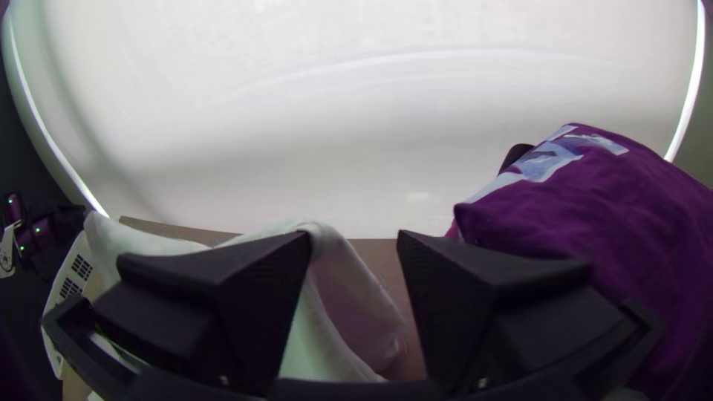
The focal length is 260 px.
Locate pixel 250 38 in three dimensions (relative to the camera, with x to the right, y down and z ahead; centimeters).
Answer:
(-12.2, -15.1, 24.6)

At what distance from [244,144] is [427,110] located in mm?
263

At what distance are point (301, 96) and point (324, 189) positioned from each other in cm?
15.8

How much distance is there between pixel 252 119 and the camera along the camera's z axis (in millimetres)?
326

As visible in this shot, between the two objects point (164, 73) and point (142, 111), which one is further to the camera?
point (142, 111)

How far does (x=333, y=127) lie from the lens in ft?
1.06

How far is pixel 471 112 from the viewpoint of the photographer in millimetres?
285

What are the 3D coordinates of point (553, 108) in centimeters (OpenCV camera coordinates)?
(26.0, -8.2, 25.7)

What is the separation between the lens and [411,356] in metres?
0.20

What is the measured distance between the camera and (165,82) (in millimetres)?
286

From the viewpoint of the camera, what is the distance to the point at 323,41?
0.25 metres

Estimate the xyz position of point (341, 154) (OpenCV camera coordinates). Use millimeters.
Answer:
(-22, -22, 351)

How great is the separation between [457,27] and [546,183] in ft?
0.64

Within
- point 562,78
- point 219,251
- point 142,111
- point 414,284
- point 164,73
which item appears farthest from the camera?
point 142,111

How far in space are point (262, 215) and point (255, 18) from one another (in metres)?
0.33

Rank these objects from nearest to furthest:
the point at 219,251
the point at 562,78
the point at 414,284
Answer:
the point at 219,251 → the point at 414,284 → the point at 562,78

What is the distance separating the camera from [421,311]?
0.08 metres

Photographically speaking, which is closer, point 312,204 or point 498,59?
point 498,59

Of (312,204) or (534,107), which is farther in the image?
(312,204)

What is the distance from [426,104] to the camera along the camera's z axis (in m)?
0.29

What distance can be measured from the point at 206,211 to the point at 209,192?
66 millimetres

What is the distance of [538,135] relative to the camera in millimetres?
285

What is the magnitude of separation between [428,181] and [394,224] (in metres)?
0.08
